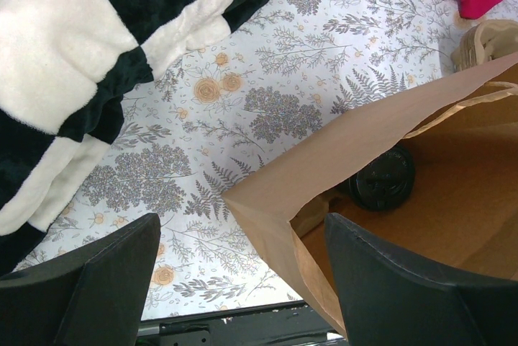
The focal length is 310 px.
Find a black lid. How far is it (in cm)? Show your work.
Location: (379, 187)
Endpoints: (357, 204), (413, 163)
Apparent span = √((413 - 357)² + (204 - 163)²) = 69 px
Real span ≈ 8.3 cm
Distance from the camera = focal length × real span / apparent span = 310 × 8.3 / 69 = 37.3 cm
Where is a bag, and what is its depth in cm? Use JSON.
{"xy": [472, 221], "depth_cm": 26.7}
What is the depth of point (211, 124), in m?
0.474
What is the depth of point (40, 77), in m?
0.288
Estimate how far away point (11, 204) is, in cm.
34.3
